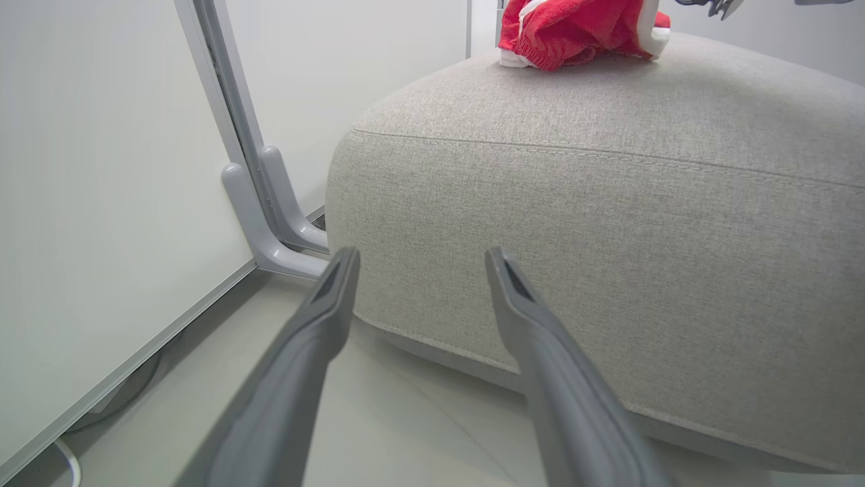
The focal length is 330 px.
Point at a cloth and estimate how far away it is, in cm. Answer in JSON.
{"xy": [559, 32], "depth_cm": 29.4}
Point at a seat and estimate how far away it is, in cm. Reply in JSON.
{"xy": [659, 176], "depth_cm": 21.3}
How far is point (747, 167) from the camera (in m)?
0.199
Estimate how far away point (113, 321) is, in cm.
38.5
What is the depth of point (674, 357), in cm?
24.6
